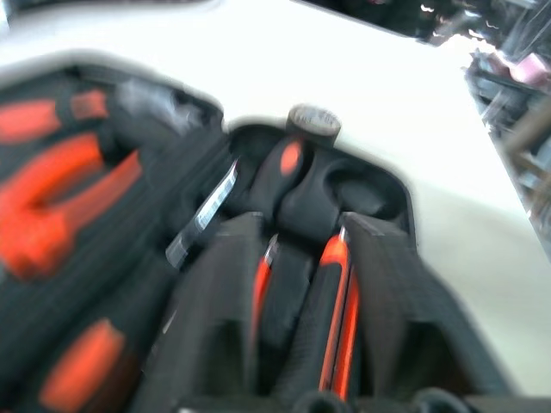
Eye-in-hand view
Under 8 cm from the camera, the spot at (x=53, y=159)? no
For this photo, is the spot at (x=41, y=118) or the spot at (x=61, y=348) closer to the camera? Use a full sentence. Of the spot at (x=41, y=118) and the spot at (x=61, y=348), the shallower in depth is the spot at (x=61, y=348).
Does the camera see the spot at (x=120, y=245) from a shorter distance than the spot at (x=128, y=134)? yes
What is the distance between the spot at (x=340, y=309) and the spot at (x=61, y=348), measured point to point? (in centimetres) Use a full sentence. From the spot at (x=340, y=309) to the spot at (x=61, y=348) it is 10.3 cm.
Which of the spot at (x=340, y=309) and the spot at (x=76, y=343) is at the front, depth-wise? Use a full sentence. Measured from the camera, the closer of the spot at (x=340, y=309) and the spot at (x=76, y=343) is the spot at (x=76, y=343).
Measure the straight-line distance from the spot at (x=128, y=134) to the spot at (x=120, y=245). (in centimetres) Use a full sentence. As the crow flies, the spot at (x=128, y=134) to the spot at (x=120, y=245) is 7.9 cm.
